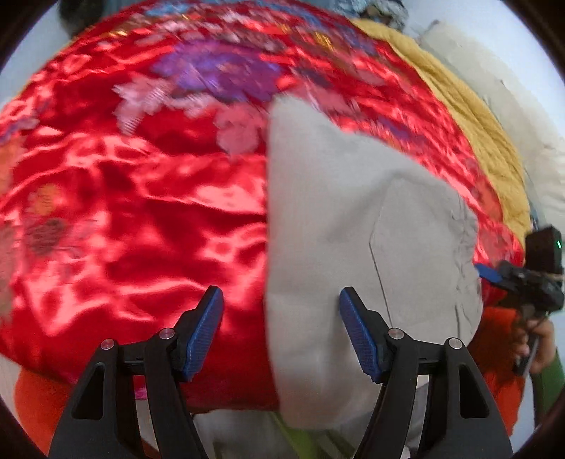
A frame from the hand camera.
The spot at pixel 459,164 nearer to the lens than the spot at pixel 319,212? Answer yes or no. No.
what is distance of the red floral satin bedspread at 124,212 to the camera 12.5cm.
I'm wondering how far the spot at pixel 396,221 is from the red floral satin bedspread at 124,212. 21.0cm.
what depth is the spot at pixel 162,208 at 13.7cm.
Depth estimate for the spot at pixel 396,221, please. 16.2cm.
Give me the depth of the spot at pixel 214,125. 17.9cm.
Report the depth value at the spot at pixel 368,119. 27.4cm.
